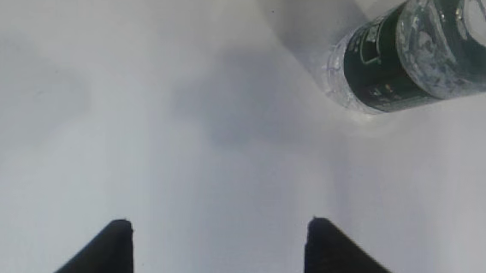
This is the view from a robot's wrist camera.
| gripper-frame offset to the bottle at (420, 54) | Right 9.1 centimeters, then up 4.0 centimeters, then forward 9.1 centimeters. |
